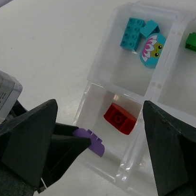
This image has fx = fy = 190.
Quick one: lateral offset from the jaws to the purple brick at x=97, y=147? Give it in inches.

0.3 inches to the left

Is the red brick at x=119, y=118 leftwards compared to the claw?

no

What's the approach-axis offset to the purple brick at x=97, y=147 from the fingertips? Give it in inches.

1.2 inches

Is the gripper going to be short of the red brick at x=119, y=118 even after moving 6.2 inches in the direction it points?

no

